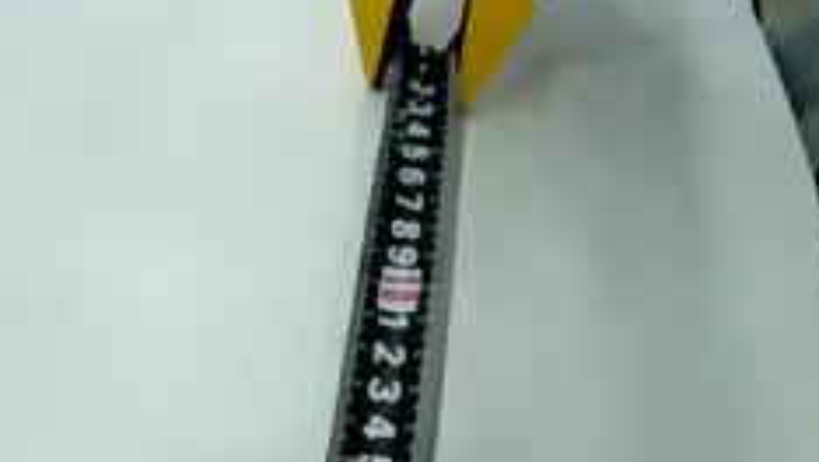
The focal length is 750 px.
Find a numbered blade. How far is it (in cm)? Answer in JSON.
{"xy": [393, 365], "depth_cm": 19.4}
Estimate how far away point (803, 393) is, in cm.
21.0
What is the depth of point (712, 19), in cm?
31.9
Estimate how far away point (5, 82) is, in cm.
24.0
